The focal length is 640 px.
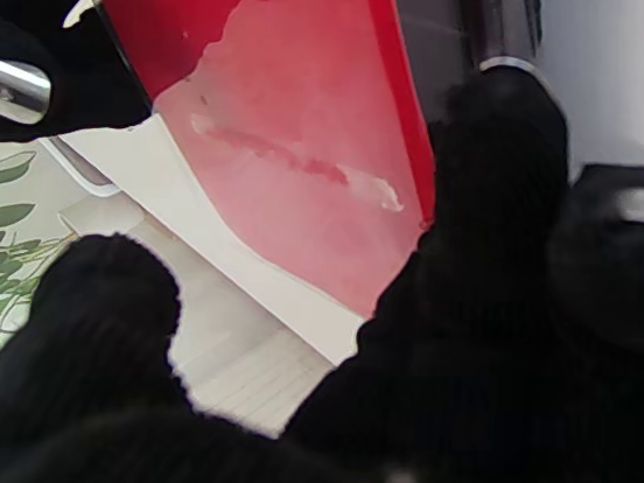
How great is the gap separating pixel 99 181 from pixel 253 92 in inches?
27.04

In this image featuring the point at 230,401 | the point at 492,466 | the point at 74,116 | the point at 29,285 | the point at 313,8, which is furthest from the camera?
the point at 29,285

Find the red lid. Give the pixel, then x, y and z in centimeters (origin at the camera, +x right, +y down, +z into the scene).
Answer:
(265, 83), at (-1.4, -4.1, 16.7)

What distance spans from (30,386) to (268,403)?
1.738ft

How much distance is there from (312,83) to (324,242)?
0.060m

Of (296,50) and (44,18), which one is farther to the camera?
(44,18)

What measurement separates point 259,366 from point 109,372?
21.72 inches

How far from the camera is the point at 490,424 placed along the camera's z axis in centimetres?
7.6

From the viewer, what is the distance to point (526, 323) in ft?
0.267

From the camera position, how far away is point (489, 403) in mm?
77

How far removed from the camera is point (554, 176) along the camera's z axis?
0.084 meters

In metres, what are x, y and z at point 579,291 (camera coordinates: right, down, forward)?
(0.029, 0.006, 0.068)

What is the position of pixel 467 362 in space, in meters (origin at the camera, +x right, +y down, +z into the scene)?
(0.019, 0.015, 0.081)

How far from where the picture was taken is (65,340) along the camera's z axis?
86mm

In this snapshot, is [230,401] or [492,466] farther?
[230,401]

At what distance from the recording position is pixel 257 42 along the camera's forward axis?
15.9 cm

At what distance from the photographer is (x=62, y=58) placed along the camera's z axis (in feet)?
0.722

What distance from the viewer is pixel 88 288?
97 millimetres
